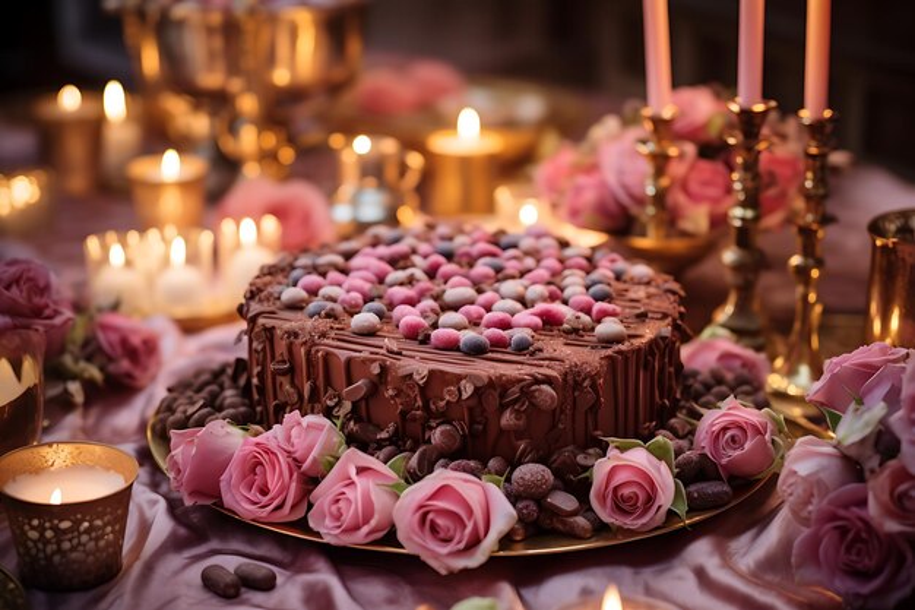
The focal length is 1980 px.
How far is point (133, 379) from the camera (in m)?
1.25
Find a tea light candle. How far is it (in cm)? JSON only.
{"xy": [72, 138], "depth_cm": 167.4}
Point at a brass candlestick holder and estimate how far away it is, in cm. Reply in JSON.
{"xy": [807, 265], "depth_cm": 118.8}
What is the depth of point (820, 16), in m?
1.14
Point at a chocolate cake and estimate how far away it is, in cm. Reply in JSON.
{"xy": [465, 344], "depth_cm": 104.2}
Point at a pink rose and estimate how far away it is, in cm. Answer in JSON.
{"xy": [452, 520], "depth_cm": 97.7}
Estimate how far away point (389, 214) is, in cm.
153.8
